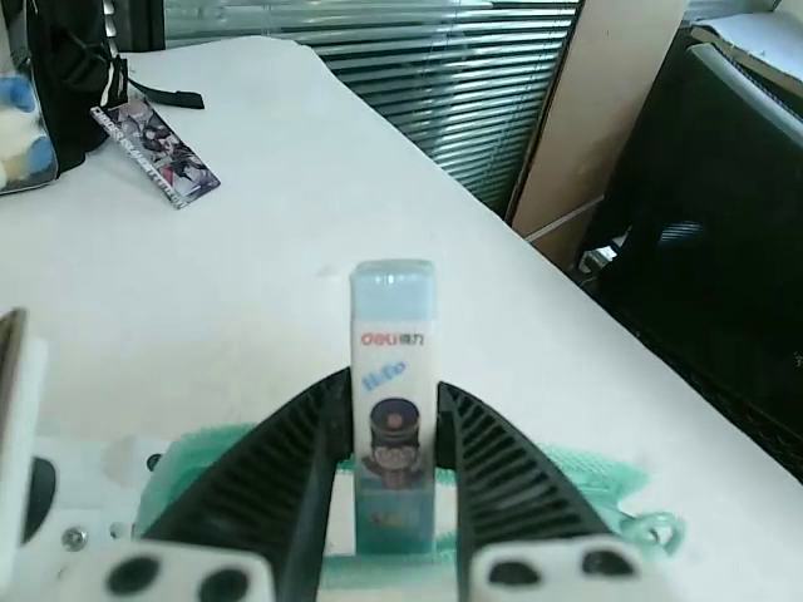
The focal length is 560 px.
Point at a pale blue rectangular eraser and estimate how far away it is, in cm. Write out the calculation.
Location: (395, 302)
Opposite edges: (351, 407), (434, 407)
Size in pixels = 434 - 351 = 83 px
Actual size ~ 1.7 cm
Distance from the camera = focal length * actual size / size in pixels = 560 * 1.7 / 83 = 11.5 cm
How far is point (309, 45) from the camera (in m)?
0.747
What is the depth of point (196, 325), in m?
0.385
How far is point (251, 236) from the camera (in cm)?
45.5
